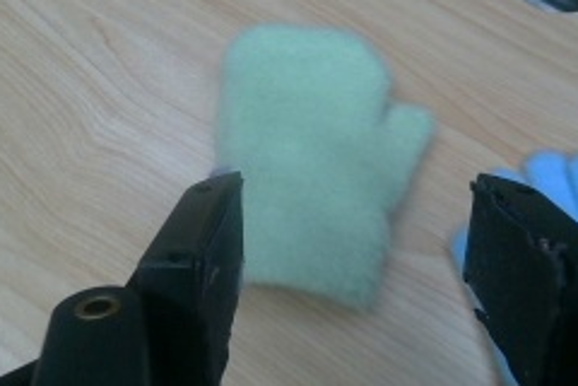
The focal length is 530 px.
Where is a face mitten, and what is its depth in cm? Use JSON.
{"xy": [321, 143], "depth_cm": 19.8}
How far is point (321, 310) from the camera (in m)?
0.190
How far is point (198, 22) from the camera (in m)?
0.245
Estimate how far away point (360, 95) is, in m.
0.204
